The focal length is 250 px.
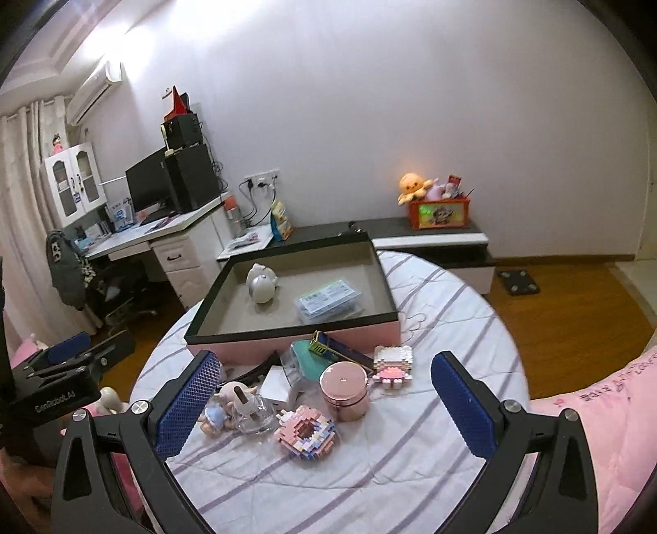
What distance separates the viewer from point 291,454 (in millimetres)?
207

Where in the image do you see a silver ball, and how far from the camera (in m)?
(263, 288), 0.408 m

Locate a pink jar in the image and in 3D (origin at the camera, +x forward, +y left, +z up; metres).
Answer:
[345,390], at (0.214, -0.020, -0.099)

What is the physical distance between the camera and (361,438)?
21.1 cm

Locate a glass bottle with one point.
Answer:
(251,415)

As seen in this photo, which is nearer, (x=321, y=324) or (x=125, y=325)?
(x=321, y=324)

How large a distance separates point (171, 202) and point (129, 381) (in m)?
1.261

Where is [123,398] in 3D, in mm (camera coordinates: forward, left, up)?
(1091, 1254, -734)

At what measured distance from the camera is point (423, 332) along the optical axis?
1.011 ft

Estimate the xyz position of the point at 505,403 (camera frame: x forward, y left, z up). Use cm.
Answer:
(6.1, -6.1, -4.1)

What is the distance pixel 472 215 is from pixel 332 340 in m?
1.504

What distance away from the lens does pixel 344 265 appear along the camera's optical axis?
18.80 inches

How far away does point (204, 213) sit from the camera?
1255mm

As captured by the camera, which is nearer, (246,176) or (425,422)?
(425,422)

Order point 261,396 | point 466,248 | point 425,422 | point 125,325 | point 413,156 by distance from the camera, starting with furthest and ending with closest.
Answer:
point 125,325 > point 413,156 > point 466,248 > point 261,396 > point 425,422

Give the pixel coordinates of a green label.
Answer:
[331, 300]

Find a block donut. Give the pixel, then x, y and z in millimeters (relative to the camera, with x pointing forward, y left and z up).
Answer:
(306, 431), at (213, 16, -144)

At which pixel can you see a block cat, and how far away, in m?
(392, 364), 0.258 m

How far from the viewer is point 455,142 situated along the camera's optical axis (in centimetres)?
114.3

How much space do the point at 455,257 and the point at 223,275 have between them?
1.122m

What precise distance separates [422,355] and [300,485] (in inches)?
7.84

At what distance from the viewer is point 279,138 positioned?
1.301m

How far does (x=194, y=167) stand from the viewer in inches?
48.11
